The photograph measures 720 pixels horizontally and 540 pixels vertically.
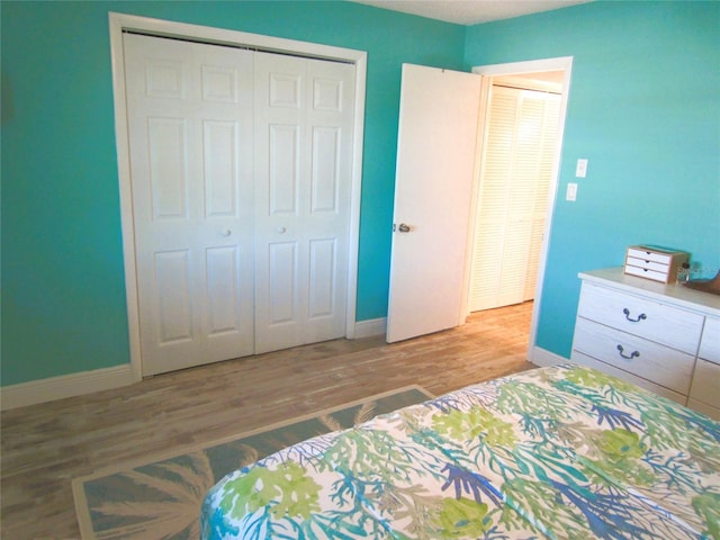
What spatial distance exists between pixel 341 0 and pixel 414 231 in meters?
1.60

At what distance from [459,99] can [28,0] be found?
2610mm

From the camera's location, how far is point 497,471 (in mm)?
1349

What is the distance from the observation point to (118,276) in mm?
2842

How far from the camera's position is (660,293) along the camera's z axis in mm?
2422

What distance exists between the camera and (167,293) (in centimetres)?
304

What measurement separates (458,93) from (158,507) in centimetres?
313

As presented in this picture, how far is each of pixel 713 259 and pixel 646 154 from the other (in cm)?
68

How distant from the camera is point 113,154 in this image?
2693 mm

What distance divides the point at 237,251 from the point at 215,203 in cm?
34

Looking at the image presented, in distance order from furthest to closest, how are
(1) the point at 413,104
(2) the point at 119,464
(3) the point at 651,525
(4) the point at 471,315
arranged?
1. (4) the point at 471,315
2. (1) the point at 413,104
3. (2) the point at 119,464
4. (3) the point at 651,525

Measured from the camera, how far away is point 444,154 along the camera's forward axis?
3662mm

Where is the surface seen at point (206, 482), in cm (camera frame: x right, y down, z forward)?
(-67, 92, 218)

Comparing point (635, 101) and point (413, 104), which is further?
point (413, 104)

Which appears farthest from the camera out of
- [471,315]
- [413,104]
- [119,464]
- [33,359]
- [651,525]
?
[471,315]

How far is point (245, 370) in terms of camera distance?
127 inches

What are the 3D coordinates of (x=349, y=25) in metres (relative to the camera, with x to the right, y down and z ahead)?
(-0.07, -1.60, 3.28)

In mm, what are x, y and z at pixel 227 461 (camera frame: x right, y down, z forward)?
(-612, 888, 2318)

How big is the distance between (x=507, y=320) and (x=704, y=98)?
2.34 m

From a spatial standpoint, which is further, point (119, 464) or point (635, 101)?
point (635, 101)

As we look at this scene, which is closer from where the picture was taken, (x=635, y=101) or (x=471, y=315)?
(x=635, y=101)

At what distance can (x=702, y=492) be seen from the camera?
4.29 ft

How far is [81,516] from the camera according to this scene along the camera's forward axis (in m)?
1.96
